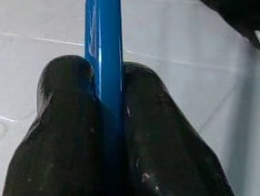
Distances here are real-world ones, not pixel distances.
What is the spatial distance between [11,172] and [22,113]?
0.657ft

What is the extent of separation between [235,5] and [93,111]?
0.819 feet

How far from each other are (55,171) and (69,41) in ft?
0.935

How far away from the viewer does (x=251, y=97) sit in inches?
9.74

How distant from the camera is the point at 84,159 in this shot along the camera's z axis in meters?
0.062

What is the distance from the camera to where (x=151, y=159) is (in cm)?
6.6

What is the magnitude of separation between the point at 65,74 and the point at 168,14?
11.39 inches

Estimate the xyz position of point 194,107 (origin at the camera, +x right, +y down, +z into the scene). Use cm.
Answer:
(4.0, 0.5, 24.6)

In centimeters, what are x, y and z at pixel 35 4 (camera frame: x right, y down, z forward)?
(-11.0, -11.0, 41.9)

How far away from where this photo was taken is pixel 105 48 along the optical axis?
81mm

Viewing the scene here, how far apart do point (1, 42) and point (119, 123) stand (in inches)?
12.08

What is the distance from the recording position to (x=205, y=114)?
0.239 metres

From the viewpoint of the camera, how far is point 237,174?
0.661ft

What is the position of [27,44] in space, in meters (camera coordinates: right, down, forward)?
(-0.096, -0.050, 0.339)

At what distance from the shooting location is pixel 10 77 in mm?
296

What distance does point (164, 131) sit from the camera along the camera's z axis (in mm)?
69

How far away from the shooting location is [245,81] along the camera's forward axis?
26.1cm

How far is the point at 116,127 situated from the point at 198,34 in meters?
0.255
